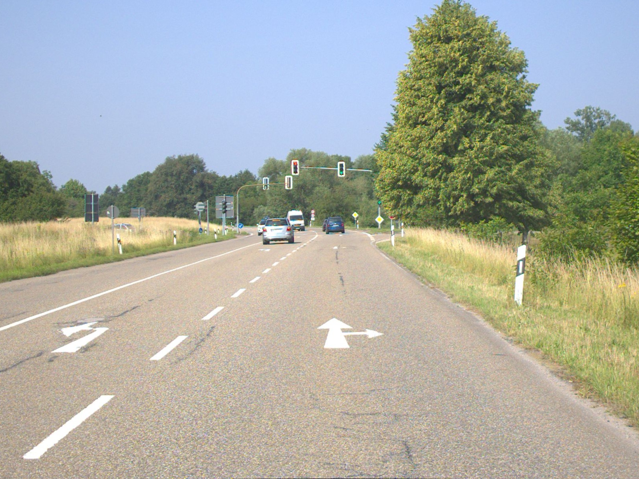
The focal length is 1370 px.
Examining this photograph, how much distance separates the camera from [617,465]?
8428 mm

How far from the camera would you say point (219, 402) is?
11268 millimetres

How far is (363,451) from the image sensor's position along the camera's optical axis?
8.78 metres

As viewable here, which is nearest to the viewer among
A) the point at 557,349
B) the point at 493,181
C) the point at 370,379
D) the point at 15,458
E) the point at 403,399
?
the point at 15,458

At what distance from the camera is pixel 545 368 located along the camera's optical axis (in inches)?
538

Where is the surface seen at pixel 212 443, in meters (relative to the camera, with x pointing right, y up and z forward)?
(-0.72, -1.36, 9.22)

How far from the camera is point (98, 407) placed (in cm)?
1076

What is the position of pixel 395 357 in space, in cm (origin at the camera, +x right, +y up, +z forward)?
(81, -125, 1463)

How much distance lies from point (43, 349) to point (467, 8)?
214 feet

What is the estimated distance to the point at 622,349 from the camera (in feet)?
48.0

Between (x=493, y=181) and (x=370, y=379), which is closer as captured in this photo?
(x=370, y=379)

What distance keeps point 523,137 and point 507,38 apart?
607cm

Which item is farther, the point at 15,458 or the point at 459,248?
the point at 459,248

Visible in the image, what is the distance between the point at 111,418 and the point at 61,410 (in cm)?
64

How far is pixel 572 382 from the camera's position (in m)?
12.4

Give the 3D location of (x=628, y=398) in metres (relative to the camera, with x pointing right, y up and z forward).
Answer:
(2.48, -1.27, 10.98)

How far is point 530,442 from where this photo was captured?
918cm

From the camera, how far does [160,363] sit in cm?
1418

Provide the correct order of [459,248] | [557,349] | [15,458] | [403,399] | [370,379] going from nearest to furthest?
[15,458] < [403,399] < [370,379] < [557,349] < [459,248]

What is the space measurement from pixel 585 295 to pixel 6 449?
653 inches

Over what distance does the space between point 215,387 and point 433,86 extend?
66.3 meters

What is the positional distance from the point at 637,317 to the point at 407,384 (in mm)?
7962
